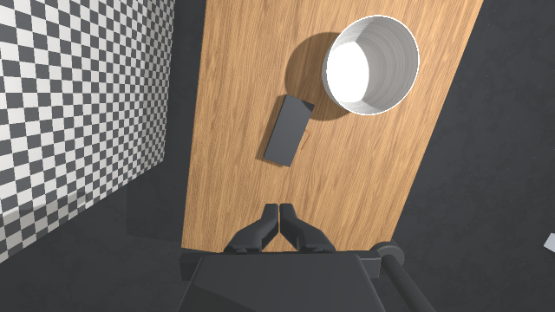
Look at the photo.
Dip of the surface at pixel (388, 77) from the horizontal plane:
76°
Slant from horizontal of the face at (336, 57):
0°
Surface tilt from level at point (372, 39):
75°
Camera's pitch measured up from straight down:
16°
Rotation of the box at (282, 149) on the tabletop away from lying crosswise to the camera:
70°
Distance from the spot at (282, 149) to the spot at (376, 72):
251 mm
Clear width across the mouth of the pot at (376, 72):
149 mm
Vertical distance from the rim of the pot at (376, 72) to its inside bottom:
98 mm
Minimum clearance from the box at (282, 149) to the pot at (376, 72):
32 mm
